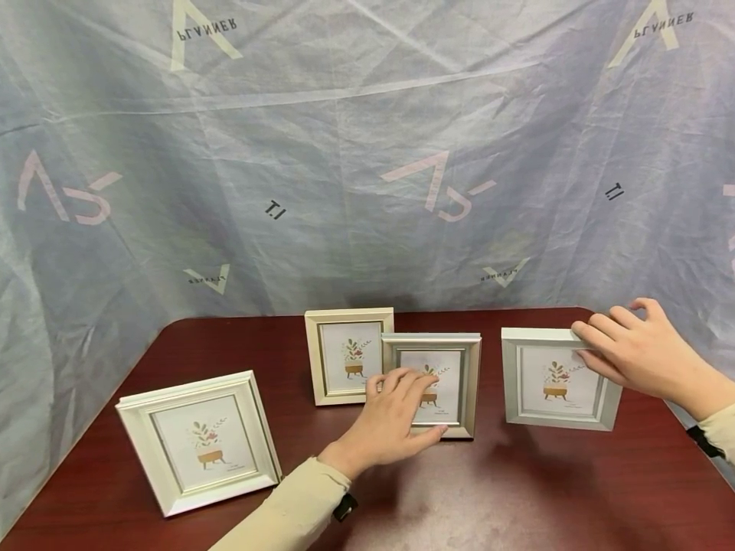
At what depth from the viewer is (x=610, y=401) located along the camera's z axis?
0.42 metres

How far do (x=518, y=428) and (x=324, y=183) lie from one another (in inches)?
21.98

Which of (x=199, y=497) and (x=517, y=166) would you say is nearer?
(x=199, y=497)

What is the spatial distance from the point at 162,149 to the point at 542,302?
0.84 meters

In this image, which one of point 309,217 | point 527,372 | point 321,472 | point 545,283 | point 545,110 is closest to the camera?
point 321,472

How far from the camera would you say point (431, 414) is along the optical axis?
1.900 ft

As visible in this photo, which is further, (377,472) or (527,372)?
(377,472)

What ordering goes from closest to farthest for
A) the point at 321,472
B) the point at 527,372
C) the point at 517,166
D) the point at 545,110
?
the point at 321,472
the point at 527,372
the point at 545,110
the point at 517,166

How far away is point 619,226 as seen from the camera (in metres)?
0.67

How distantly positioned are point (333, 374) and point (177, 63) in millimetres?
556

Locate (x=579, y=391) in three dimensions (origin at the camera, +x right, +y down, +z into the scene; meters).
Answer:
(0.277, 0.170, 0.444)

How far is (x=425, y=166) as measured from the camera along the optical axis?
1.875ft

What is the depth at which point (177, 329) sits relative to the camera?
87.3 cm

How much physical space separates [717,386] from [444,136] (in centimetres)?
47.6

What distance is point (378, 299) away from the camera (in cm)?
83.4

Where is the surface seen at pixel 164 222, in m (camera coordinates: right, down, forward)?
(-0.371, -0.109, 0.729)

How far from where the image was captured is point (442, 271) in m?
0.75

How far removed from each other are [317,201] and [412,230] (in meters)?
0.18

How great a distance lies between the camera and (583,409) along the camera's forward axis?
458 millimetres

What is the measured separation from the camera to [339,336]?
61.9cm

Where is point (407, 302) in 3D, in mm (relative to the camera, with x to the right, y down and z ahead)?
(93, 70, 837)

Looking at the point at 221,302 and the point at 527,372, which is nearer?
the point at 527,372

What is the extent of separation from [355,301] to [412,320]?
0.15 meters
